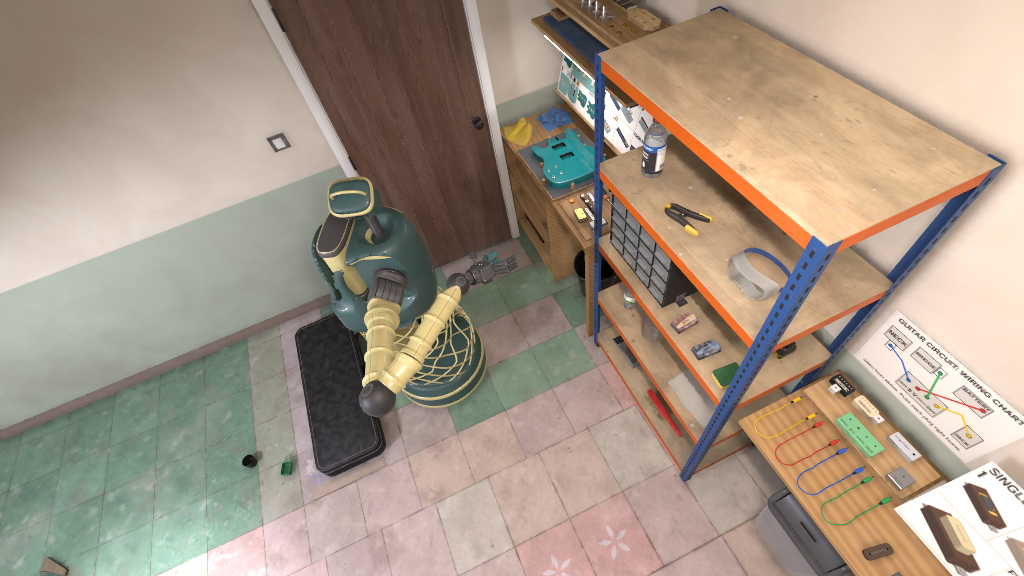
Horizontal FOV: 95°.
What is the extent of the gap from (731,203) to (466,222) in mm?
1922

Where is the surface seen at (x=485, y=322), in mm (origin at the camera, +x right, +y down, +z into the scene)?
(-173, 225, 3065)

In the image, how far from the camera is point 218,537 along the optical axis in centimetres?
250.4

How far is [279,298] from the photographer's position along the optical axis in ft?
10.28

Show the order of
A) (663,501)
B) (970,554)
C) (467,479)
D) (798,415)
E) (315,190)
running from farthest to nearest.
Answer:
1. (315,190)
2. (467,479)
3. (663,501)
4. (798,415)
5. (970,554)

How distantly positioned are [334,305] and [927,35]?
208.7cm

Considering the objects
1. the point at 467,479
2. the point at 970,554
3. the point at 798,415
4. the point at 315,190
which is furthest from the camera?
the point at 315,190

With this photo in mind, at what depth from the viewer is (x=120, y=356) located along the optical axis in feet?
9.70

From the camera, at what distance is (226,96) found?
2.15m

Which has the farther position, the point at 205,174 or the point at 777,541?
the point at 205,174

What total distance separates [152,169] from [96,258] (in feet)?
2.10

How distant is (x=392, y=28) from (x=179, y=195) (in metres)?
1.37

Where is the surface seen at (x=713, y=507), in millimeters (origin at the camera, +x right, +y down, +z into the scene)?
(970, 1056, 2263)

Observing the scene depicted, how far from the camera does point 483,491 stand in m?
2.45

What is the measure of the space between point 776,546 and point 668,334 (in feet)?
3.70

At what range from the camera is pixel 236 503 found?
2.60 meters

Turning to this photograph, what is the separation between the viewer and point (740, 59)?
4.295ft

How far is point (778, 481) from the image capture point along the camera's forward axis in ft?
7.51

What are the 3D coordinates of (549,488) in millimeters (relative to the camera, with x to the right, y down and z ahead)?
(193, 1030, 2416)

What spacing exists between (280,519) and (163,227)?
5.466 ft

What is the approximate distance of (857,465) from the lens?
1.48 m

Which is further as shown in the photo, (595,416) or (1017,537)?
(595,416)

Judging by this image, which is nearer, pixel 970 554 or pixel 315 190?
pixel 970 554
